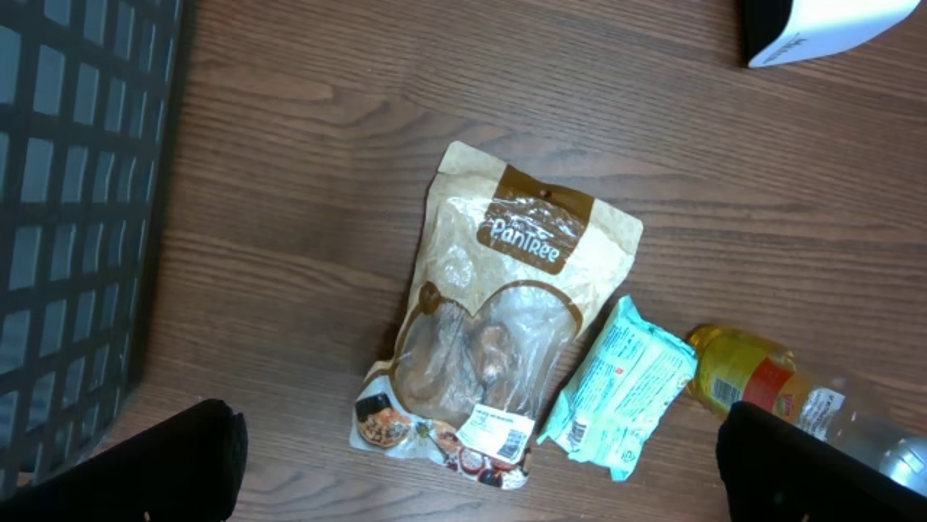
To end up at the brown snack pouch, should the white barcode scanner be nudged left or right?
left
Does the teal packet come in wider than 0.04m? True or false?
True
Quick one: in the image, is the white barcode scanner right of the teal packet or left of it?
right
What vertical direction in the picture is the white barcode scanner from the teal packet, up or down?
up
